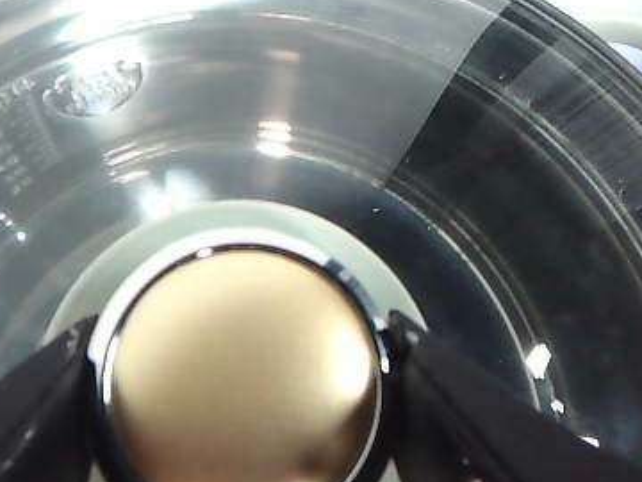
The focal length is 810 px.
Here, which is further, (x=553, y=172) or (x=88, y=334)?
(x=553, y=172)

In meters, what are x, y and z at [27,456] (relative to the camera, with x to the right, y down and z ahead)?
(-0.036, 0.026, 0.099)

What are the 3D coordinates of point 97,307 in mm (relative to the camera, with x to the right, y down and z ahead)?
(-40, 12, 145)

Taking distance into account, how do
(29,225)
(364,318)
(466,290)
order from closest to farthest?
(364,318) → (29,225) → (466,290)

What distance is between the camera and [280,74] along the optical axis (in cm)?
22.6

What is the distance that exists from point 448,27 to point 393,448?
0.12m

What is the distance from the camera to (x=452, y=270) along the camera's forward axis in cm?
25.3

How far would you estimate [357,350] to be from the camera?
4.59 inches

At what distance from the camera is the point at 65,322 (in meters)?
0.15

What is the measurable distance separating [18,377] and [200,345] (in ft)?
0.08

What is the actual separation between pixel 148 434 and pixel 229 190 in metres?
0.14

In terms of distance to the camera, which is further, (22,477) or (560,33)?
(560,33)

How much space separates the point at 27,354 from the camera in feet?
0.77

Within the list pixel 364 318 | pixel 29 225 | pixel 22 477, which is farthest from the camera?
pixel 29 225

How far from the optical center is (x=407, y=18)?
21.1 centimetres

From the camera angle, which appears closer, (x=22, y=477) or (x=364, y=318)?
(x=22, y=477)

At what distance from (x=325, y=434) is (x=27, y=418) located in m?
0.04

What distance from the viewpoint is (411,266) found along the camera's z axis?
25.4cm

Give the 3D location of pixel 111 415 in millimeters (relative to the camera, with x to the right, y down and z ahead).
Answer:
(-29, 24, 112)

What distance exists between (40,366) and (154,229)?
0.166 feet

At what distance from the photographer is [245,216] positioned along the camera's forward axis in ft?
0.52

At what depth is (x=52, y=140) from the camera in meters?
0.22
